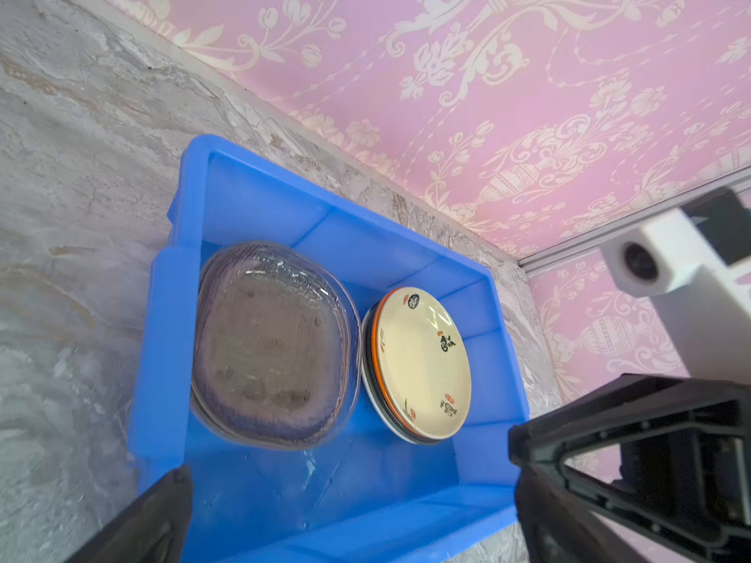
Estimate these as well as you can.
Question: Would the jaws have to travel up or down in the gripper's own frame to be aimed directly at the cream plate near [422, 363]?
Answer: down

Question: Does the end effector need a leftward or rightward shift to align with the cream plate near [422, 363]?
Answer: right

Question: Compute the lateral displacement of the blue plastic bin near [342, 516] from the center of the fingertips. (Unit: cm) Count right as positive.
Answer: -0.9

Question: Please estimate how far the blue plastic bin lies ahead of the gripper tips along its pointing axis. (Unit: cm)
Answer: 11.0

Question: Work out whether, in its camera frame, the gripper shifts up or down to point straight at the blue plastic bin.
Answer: down

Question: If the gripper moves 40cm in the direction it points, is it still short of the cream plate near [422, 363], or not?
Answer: Nope.

